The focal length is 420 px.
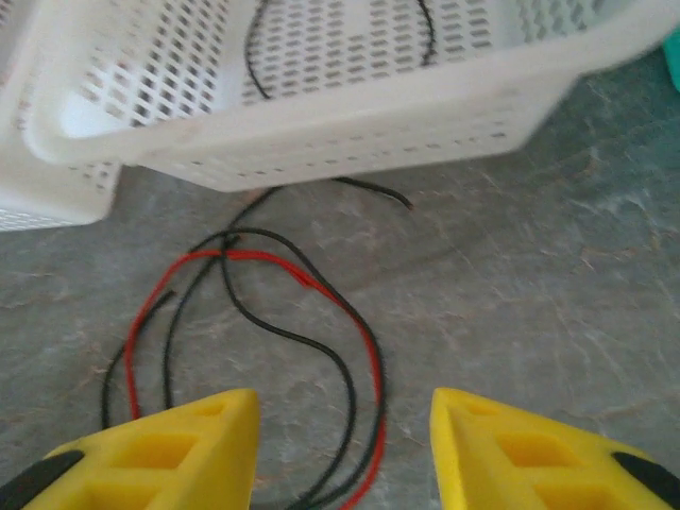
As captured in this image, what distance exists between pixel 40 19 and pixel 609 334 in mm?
324

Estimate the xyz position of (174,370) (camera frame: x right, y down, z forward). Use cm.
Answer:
(-9.9, 6.9, 24.1)

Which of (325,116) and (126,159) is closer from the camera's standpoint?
(325,116)

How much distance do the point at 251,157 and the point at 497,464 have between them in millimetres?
173

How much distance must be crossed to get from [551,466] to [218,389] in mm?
201

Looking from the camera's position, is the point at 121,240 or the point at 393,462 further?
the point at 121,240

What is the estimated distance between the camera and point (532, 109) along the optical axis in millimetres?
171

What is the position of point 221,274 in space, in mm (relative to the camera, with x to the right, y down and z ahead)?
(-76, 14, 256)

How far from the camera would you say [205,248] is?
26.6 centimetres

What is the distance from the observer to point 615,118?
21.9cm

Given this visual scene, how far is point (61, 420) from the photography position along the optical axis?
0.826 feet

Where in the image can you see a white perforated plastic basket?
(320, 139)

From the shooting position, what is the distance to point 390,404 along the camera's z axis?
0.201 m

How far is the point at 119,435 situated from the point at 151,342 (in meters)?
0.202

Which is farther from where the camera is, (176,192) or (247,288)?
(176,192)

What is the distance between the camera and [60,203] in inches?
10.01

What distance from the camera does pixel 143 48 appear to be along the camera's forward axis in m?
0.242

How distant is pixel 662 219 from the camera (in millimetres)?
195
